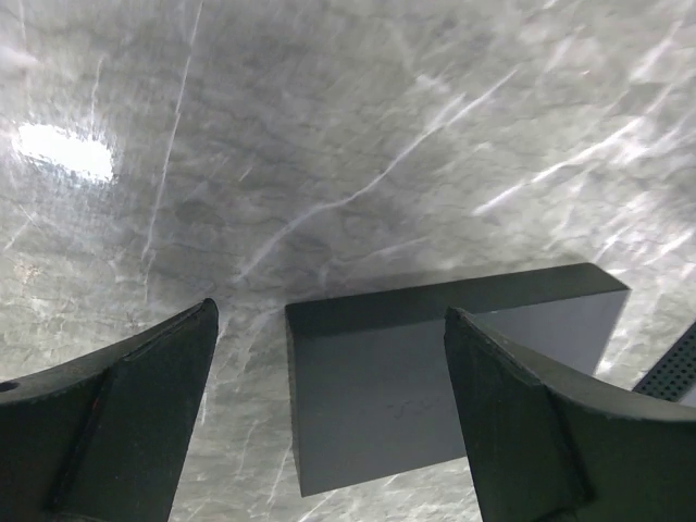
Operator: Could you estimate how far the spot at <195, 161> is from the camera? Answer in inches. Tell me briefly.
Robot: From where the picture was taken, the spot at <195, 161> is about 5.6 inches away.
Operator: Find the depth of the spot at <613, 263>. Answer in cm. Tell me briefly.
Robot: The distance between the lens and the spot at <613, 263> is 22.3 centimetres.
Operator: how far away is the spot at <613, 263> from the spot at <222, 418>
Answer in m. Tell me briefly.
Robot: From the spot at <222, 418> to the spot at <613, 263> it is 0.214 metres.
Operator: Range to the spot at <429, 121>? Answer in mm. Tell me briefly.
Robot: The estimated depth of the spot at <429, 121> from the camera is 156 millimetres.
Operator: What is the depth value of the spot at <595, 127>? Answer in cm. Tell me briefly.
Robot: The spot at <595, 127> appears at a camera distance of 17.8 centimetres.
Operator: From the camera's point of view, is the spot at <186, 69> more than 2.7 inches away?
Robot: yes
